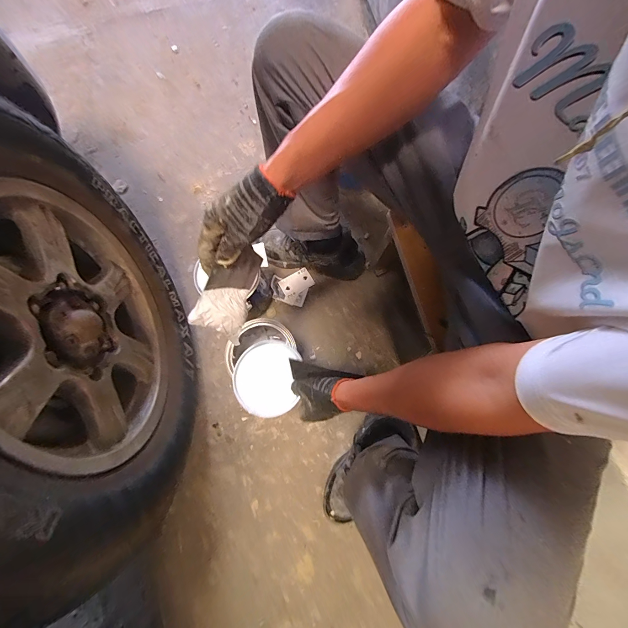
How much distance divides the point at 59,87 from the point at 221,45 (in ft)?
1.846

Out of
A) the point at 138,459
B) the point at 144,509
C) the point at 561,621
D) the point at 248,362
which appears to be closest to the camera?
the point at 561,621

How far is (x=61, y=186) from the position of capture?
0.488 metres

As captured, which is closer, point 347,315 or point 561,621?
point 561,621

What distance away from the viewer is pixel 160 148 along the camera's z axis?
0.982 metres

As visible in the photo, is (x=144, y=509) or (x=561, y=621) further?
(x=144, y=509)

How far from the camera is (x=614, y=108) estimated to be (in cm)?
17.8

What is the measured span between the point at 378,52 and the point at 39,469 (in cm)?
55.5

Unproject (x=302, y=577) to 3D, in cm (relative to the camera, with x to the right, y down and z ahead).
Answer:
(-2.3, 54.7, 64.6)

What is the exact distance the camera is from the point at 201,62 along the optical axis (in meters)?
1.083

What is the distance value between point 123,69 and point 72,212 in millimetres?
893

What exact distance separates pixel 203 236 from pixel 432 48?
31.1cm

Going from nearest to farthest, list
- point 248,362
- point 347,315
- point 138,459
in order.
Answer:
1. point 138,459
2. point 248,362
3. point 347,315

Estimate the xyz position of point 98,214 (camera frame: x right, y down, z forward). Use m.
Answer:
(-0.393, -0.183, 0.569)

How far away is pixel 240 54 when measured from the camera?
1.088 m

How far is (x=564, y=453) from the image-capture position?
0.282m

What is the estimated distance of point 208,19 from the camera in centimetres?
113.1

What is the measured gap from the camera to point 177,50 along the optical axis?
1080 millimetres

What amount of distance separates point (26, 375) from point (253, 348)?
33.3 cm

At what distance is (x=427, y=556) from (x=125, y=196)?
1.086 meters

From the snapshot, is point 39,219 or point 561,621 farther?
point 39,219

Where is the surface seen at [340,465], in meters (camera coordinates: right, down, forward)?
(0.057, 0.330, 0.678)

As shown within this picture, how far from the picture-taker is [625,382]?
18.5cm
